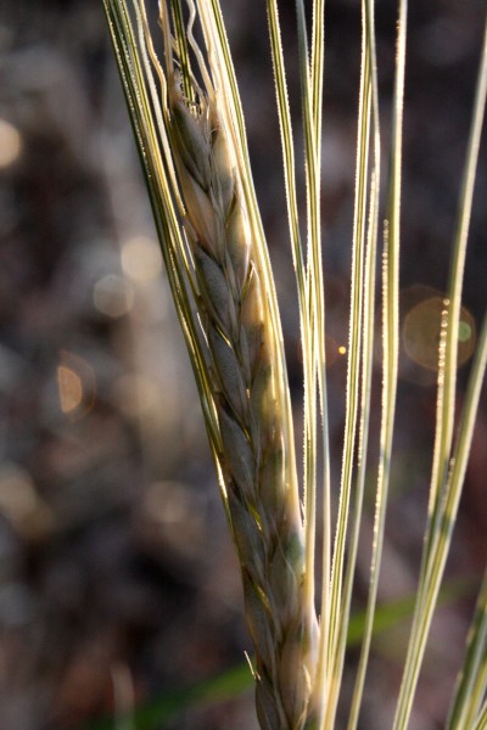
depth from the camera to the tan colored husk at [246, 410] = 15.9 cm
